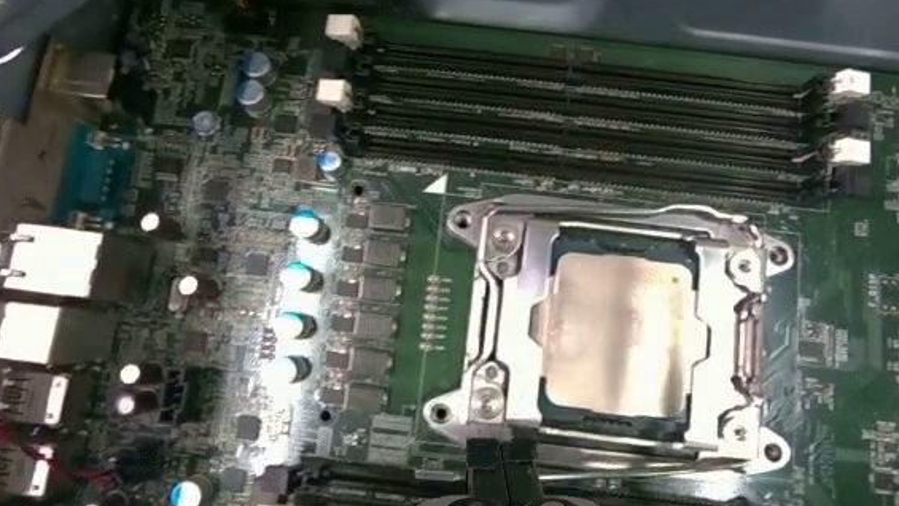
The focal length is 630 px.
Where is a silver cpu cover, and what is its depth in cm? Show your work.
Position in the image: (616, 317)
Opposite edges: (604, 456), (619, 207)
Size in pixels = √((619 - 604)² + (456 - 207)²) = 249 px
Actual size ≈ 7.1 cm
Depth = focal length · actual size / size in pixels = 630 · 7.1 / 249 = 18.0 cm
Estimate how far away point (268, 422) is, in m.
0.178
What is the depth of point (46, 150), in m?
0.170
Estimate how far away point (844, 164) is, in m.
0.175
